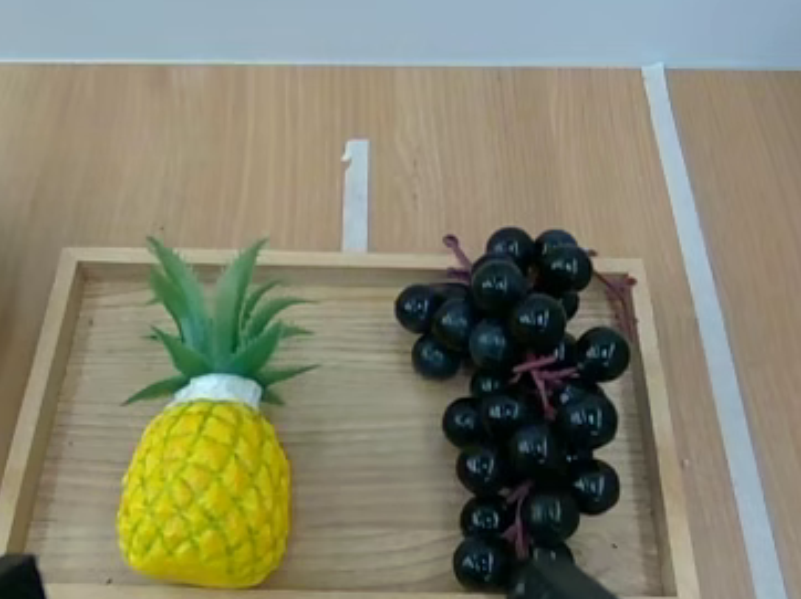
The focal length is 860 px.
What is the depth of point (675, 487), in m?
0.328
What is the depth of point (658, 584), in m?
0.323
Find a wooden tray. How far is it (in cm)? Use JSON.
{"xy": [379, 498], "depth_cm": 34.1}
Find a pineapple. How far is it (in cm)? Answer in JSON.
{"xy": [202, 520], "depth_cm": 27.8}
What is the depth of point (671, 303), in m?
0.397
